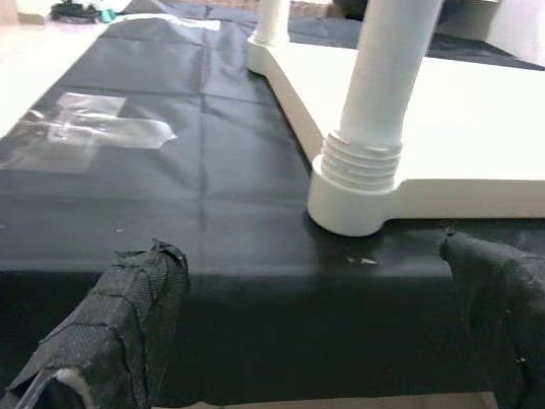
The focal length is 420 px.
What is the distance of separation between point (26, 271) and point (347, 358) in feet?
0.625

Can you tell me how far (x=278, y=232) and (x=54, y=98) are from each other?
276 mm

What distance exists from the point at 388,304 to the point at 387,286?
1.1 cm

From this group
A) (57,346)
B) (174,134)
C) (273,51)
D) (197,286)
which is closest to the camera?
(57,346)

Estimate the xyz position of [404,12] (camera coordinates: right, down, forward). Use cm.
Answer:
(6.7, -9.7, 20.7)

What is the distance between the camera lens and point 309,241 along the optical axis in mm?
264

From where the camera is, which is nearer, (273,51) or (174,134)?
(174,134)

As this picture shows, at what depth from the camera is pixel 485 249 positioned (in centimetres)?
8.8

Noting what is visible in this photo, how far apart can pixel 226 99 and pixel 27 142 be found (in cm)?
20.5

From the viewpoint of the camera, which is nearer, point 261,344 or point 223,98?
point 261,344

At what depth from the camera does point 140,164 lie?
1.046 feet

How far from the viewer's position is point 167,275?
0.290 feet

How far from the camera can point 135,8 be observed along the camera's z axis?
0.817m

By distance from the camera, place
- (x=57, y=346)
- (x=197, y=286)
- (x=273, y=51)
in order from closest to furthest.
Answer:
(x=57, y=346)
(x=197, y=286)
(x=273, y=51)

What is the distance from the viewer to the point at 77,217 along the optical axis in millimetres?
256

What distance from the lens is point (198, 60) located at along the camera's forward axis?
1.883 ft

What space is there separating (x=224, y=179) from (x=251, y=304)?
116 millimetres

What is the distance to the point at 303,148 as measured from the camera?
1.237 feet

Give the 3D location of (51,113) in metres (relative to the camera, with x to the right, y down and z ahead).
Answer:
(-0.196, -0.081, 0.374)

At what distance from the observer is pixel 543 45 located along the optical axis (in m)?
0.862

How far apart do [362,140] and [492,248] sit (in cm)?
16.2

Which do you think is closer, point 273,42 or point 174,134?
point 174,134

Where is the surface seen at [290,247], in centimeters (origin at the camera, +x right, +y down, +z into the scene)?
(1.2, 2.7, 25.7)
